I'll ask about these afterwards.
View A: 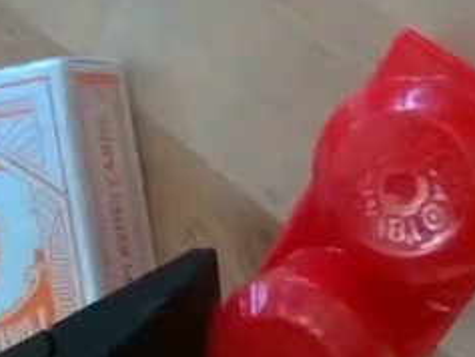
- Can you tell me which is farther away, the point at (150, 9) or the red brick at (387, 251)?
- The point at (150, 9).
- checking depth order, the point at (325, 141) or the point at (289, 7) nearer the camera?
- The point at (325, 141).
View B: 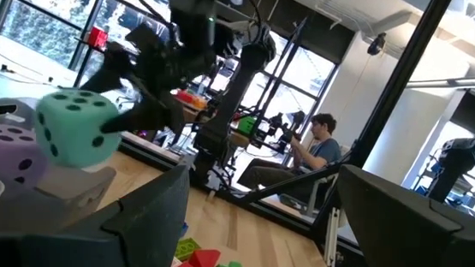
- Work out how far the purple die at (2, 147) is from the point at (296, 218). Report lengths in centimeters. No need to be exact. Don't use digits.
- Sixty-eight centimetres.
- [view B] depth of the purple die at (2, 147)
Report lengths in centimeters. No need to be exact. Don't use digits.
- Thirty-five centimetres.
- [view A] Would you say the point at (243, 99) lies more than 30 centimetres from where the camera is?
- No.
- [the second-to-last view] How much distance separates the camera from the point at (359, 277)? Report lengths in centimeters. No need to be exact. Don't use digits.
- Nine centimetres.
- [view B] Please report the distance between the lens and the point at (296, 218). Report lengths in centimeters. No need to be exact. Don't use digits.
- Seventy-nine centimetres.
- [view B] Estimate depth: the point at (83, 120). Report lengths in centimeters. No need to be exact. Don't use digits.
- Thirty-four centimetres.
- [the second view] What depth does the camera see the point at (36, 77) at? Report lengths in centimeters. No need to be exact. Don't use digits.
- Three hundred sixty-seven centimetres.
